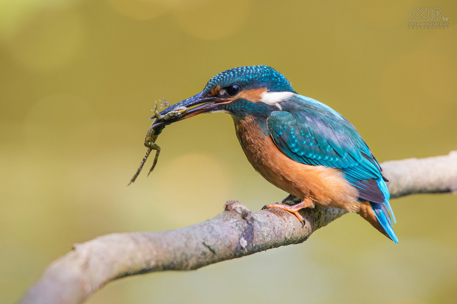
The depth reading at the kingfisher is 28 cm.
